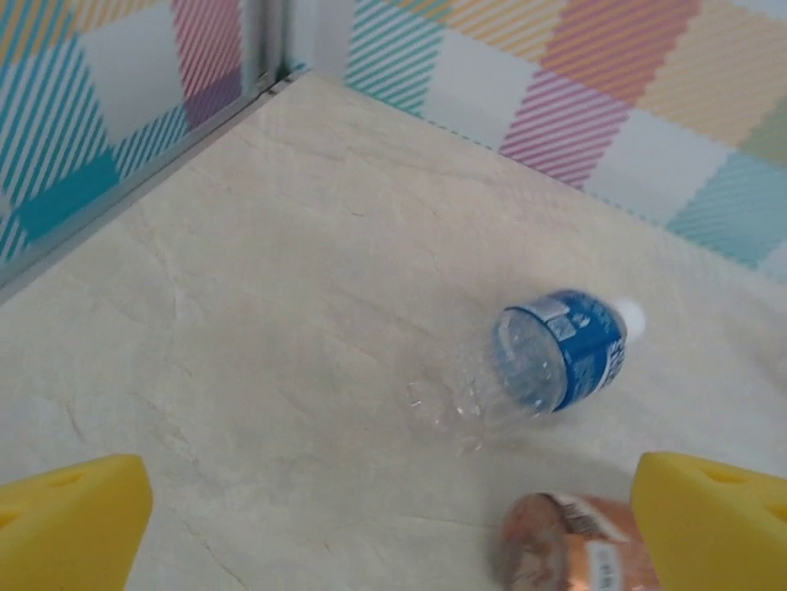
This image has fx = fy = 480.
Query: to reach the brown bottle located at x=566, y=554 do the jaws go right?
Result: yes
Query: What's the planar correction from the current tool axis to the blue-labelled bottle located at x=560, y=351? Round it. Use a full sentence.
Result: It's 9 centimetres right and 6 centimetres down in the gripper's frame.
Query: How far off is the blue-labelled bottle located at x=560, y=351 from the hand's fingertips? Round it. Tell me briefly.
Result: About 18 centimetres.
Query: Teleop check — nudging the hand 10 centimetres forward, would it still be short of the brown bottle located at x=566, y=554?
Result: no
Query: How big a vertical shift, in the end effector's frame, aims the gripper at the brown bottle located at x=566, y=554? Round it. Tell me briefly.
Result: 10 centimetres down relative to the gripper axis.
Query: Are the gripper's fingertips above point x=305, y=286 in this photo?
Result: No.
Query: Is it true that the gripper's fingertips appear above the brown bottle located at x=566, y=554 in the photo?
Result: Yes.
